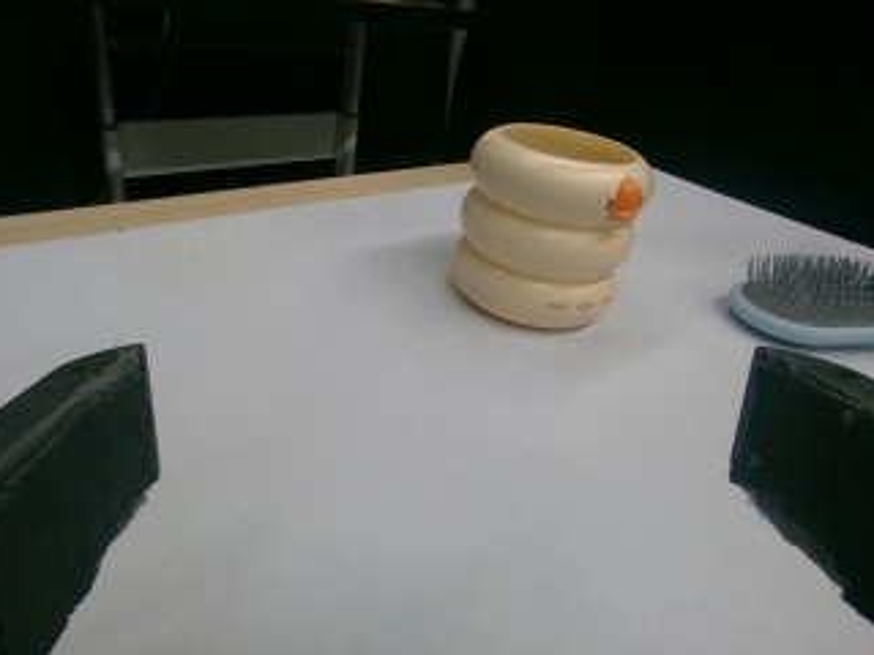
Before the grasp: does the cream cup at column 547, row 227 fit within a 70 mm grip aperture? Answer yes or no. no
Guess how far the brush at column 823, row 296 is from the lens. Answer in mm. 390 mm
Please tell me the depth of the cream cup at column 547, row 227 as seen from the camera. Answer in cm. 31.6 cm
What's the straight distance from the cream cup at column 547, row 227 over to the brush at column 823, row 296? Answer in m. 0.219 m
